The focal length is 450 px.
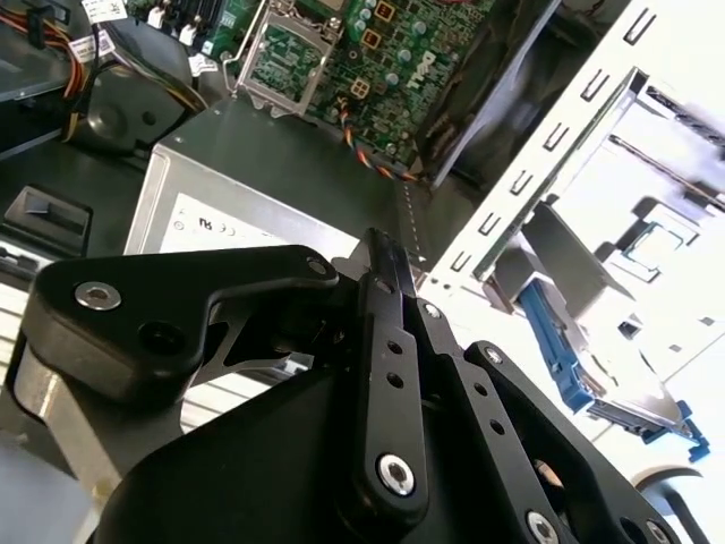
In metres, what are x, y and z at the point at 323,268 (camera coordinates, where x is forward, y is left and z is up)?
(0.114, 0.010, 0.001)

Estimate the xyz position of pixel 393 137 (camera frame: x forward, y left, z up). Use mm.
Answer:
(335, -24, 100)

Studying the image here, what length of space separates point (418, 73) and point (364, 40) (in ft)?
0.144

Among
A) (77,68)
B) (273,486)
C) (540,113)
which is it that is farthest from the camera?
(77,68)

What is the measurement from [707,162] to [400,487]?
1.339 feet

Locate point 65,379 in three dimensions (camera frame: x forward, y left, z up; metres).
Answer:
(0.067, 0.045, -0.016)

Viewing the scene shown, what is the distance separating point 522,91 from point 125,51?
0.862 feet

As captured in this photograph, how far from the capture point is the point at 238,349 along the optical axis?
0.336 feet

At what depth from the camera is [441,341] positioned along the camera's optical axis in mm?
110

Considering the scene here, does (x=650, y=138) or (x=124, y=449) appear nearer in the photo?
(x=124, y=449)

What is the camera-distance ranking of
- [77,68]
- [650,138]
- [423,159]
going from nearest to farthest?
[423,159] < [77,68] < [650,138]

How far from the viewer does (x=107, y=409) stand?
0.066 meters

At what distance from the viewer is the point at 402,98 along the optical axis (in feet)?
1.051

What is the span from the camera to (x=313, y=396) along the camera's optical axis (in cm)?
8.0

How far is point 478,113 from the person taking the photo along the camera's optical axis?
18.9cm

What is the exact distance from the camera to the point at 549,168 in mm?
185

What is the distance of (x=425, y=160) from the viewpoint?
0.233 m

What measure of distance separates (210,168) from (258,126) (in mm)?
83

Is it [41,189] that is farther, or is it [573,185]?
[573,185]

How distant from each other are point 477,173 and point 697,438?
25.5 cm

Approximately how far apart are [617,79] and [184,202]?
191 mm

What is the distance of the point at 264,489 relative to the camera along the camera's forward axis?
59 millimetres
